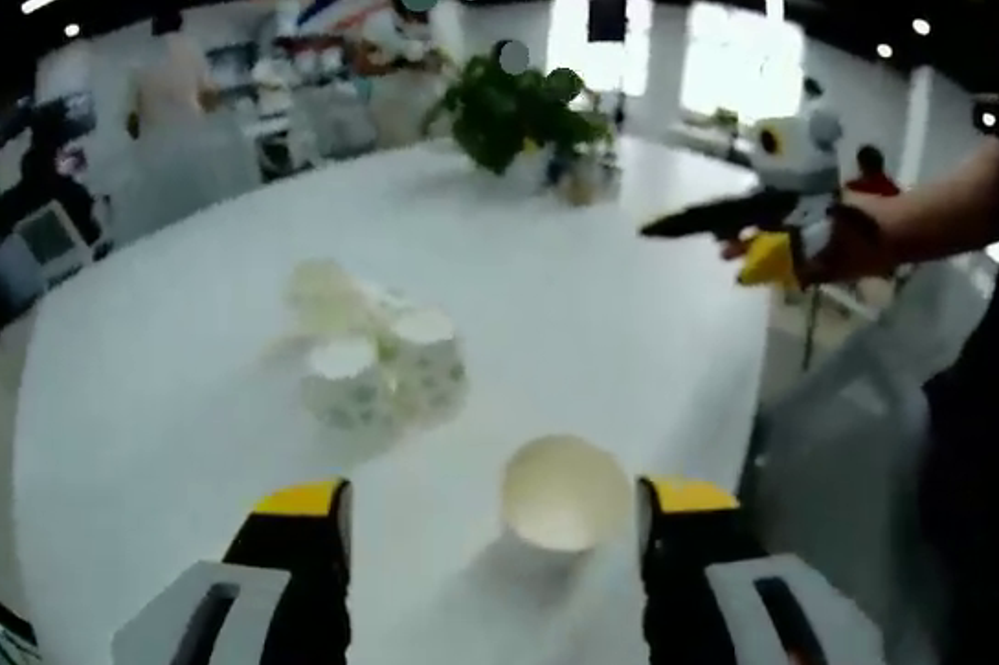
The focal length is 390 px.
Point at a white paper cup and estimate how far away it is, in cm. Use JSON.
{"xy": [430, 368], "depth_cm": 29.9}
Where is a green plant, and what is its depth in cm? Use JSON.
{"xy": [500, 111], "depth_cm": 66.2}
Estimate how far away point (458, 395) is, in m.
0.329
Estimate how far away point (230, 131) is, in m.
0.828
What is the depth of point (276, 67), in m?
3.027
